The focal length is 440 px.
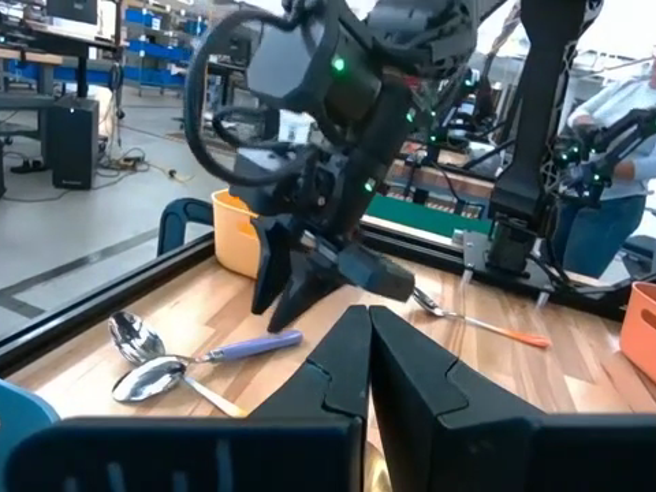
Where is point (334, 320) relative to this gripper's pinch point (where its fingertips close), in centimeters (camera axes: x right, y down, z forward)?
(-0.4, 5.7, 34.6)

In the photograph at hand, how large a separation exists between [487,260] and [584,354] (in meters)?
0.196

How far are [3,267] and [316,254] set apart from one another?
2.217 meters

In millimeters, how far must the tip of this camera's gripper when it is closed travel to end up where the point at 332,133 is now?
216

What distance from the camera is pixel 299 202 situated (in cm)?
30.3

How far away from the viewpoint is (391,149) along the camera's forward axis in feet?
1.056

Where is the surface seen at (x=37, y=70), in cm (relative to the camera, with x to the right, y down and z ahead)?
(-221.6, -134.1, 336.2)

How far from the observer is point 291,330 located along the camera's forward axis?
0.407 meters

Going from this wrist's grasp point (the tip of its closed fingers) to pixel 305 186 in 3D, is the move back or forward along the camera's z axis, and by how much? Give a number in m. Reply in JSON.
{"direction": "forward", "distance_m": 0.187}

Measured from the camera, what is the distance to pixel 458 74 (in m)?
0.336

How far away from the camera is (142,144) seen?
4.664 m

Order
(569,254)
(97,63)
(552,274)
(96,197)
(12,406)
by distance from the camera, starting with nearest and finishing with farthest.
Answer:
(12,406)
(552,274)
(569,254)
(96,197)
(97,63)

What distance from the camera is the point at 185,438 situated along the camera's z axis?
0.113 ft

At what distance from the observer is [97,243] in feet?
7.902

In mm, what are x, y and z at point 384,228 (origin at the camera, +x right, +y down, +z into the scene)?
(94, -28, 735)

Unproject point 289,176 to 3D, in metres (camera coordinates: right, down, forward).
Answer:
(-0.025, -0.045, 0.291)

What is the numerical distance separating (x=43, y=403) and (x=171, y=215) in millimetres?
421

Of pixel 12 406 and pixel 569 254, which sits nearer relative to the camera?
pixel 12 406

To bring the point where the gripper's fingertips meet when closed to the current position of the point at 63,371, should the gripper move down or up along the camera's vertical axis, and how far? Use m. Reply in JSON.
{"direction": "down", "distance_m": 0.068}

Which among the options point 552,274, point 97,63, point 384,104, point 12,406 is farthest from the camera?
point 97,63

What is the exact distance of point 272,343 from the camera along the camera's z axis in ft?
1.256

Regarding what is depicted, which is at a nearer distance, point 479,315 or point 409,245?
point 479,315

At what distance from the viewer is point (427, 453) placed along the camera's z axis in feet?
0.206

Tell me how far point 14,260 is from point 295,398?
249.2cm

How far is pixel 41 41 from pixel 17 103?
71.3 centimetres

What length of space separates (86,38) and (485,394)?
4506mm

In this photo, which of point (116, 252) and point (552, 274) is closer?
point (552, 274)
